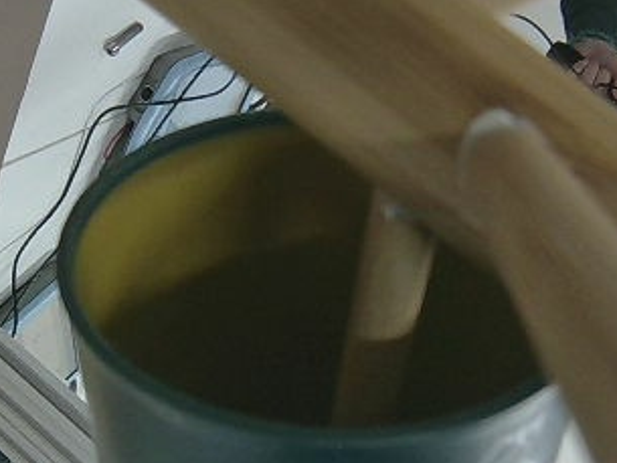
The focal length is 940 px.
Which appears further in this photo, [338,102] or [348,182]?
[348,182]

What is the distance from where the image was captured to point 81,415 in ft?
1.882

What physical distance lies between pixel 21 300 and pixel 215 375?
0.819 m

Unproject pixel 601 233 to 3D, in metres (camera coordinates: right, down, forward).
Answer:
(0.028, 0.000, 0.092)

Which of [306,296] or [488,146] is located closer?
[488,146]

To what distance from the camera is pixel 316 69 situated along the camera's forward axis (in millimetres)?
116

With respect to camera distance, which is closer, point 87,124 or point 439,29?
point 439,29

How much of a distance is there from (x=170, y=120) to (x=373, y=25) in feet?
2.735

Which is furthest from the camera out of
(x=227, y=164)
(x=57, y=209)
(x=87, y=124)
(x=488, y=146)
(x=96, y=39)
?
(x=57, y=209)

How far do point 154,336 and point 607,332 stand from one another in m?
0.098

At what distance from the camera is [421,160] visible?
11.5 cm

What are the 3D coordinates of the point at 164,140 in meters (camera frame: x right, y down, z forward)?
(-0.023, -0.015, 0.153)

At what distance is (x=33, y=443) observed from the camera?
578mm

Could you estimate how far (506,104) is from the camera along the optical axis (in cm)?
11.1

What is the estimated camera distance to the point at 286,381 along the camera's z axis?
0.609ft

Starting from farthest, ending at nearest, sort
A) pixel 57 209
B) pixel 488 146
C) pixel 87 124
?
pixel 57 209 > pixel 87 124 > pixel 488 146

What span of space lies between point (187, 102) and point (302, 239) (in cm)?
78.1

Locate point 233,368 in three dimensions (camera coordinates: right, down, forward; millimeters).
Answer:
(-14, 27, 180)

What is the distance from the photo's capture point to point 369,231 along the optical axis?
127 mm

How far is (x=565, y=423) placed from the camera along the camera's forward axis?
12.0 centimetres

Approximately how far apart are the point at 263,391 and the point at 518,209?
9.9 centimetres

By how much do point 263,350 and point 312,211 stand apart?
0.103 ft

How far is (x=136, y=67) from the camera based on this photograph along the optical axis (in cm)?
86.5
